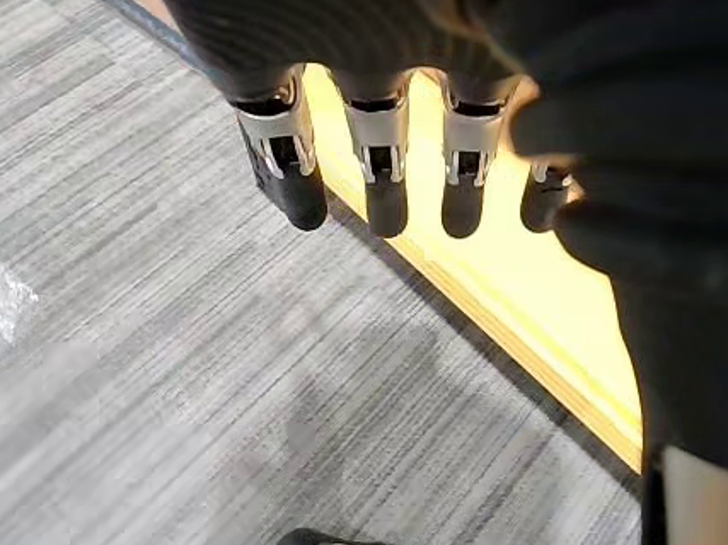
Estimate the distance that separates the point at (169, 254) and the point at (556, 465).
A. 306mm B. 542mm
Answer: B
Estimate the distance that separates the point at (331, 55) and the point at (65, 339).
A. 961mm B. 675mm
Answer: B
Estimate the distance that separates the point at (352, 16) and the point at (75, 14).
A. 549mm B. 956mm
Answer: B
